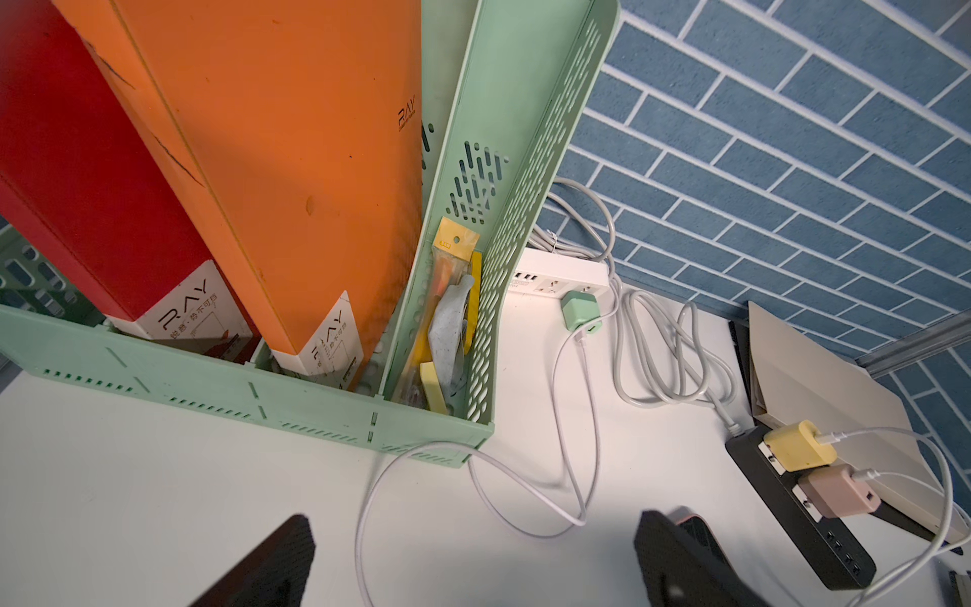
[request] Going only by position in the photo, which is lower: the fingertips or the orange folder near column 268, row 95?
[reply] the fingertips
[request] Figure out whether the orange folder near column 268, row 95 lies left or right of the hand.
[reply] left
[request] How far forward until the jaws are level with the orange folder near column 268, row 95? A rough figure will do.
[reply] 11 cm
